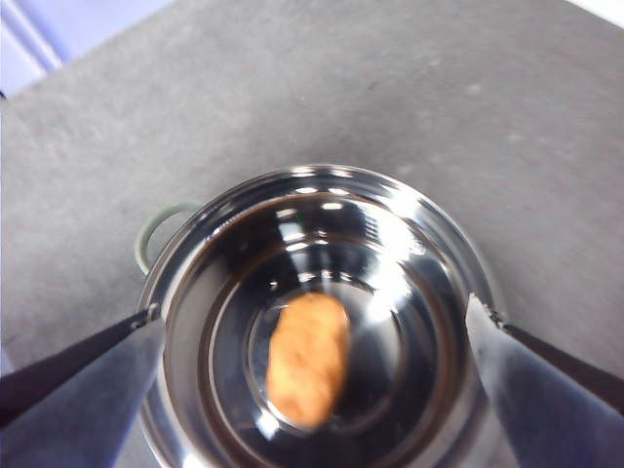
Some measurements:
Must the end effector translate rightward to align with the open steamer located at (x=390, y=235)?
yes

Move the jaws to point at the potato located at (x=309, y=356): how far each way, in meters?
left 0.007, down 0.115

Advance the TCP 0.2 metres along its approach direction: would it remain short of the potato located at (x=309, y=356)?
no

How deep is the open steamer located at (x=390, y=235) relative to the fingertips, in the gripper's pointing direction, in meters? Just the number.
0.192

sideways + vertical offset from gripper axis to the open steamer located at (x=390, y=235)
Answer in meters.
right 0.054, down 0.049

